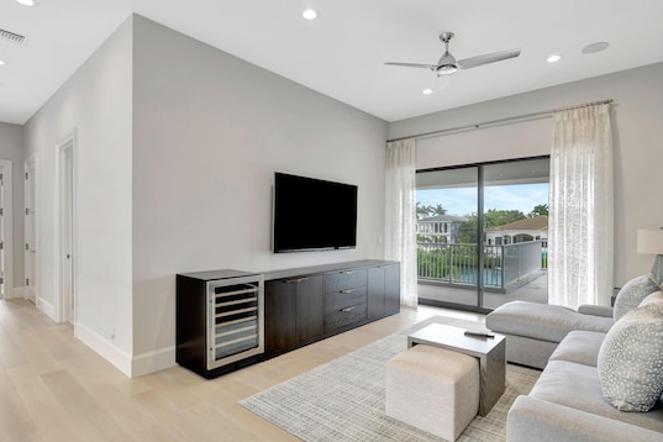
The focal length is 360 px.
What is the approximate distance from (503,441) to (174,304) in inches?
110

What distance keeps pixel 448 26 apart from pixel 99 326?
4.41m

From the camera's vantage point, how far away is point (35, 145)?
546 cm

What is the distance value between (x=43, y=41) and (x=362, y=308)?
4.43 metres

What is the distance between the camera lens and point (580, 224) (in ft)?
14.5

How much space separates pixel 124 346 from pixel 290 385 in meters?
1.54

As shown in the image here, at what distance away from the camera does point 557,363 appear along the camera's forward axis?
2.26 meters

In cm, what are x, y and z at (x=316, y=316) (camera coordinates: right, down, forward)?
(-17, 108, 396)

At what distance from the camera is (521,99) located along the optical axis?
4982 mm

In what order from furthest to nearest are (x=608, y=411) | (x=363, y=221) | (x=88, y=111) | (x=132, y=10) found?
1. (x=363, y=221)
2. (x=88, y=111)
3. (x=132, y=10)
4. (x=608, y=411)

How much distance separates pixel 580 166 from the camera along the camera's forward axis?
4.44 m

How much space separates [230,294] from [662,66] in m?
5.15

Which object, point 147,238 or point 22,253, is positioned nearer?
point 147,238

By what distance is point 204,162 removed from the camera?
11.5ft

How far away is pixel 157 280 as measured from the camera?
3.13 meters

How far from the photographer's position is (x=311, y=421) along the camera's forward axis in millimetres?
2317

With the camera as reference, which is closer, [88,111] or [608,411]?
[608,411]

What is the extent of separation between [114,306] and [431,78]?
14.1ft

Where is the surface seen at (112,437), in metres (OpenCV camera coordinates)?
(-1.34, 1.33, 2.10)

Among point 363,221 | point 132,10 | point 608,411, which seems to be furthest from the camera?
point 363,221

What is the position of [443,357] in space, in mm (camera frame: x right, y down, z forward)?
(746, 914, 2373)

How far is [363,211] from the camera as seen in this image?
574 cm

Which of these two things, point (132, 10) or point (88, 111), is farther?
point (88, 111)
